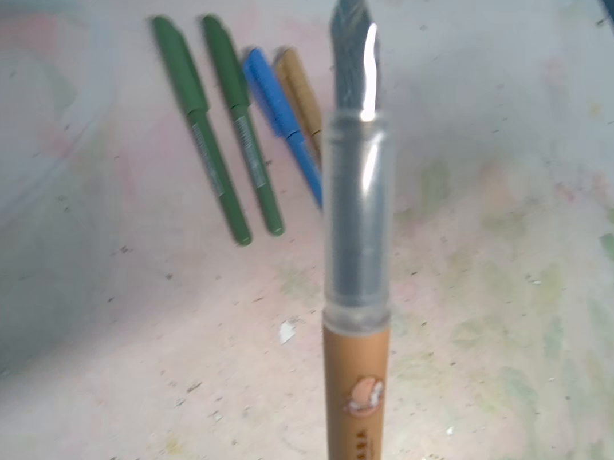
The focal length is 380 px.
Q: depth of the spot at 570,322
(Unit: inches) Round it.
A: 12
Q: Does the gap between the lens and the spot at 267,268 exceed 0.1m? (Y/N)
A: Y
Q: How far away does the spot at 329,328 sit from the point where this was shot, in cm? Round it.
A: 6
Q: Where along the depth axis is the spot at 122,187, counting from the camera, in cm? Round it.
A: 24
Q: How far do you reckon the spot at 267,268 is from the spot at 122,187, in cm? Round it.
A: 9
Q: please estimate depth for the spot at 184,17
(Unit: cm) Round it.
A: 29
